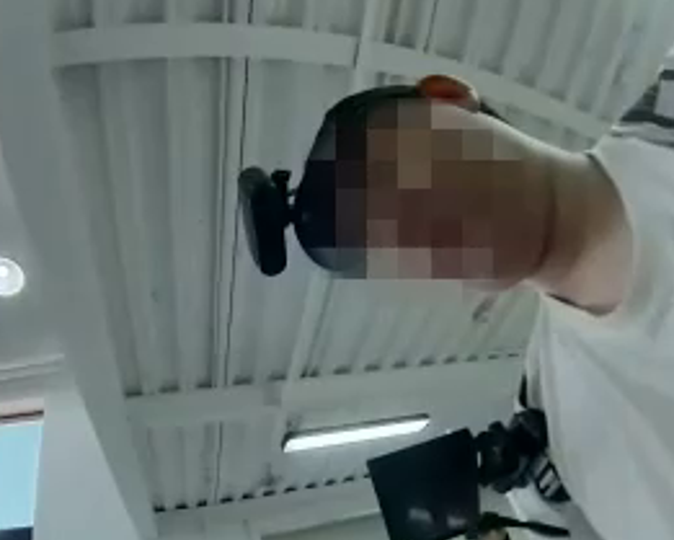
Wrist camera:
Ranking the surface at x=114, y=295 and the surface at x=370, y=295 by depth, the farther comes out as the surface at x=370, y=295.
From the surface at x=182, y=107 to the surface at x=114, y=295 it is 0.97 metres.
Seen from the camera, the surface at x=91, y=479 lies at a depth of 3.29 metres.
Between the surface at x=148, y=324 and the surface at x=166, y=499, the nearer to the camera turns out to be the surface at x=148, y=324.
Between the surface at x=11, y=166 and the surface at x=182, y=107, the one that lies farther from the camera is the surface at x=182, y=107.
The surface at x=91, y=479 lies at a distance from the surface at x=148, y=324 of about 2.91 metres.
